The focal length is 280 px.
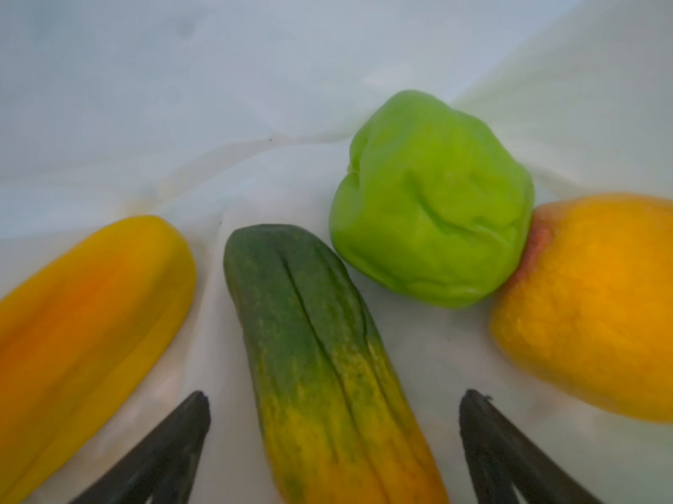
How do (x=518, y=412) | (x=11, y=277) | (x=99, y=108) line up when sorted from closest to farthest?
(x=518, y=412) → (x=11, y=277) → (x=99, y=108)

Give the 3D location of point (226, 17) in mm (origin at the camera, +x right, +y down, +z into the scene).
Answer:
(-100, -200, 249)

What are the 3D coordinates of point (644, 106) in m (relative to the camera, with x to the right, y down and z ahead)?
(0.190, -0.085, 0.174)

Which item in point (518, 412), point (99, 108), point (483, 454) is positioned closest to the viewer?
point (483, 454)

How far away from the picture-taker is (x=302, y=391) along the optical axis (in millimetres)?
85

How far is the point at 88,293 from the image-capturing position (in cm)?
11.1

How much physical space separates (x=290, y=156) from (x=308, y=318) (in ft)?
0.386

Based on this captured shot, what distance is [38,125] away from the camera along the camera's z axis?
0.698ft

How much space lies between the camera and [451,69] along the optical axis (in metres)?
0.200

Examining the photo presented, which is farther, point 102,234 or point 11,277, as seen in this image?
point 11,277

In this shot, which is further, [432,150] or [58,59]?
[58,59]

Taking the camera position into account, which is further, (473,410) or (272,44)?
(272,44)

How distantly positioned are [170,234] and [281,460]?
102mm

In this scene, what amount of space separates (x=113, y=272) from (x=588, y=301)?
0.552 feet

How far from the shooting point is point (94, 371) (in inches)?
4.32

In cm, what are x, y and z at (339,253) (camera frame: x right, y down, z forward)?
(0.1, 0.1, 11.6)

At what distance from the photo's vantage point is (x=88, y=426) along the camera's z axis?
11.2 cm

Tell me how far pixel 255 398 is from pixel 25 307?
0.311ft

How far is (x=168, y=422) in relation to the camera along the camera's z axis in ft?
0.252

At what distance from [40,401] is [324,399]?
103 mm

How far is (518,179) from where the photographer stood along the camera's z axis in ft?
0.309

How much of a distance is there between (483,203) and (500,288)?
1.58 inches

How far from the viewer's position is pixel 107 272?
0.377 feet
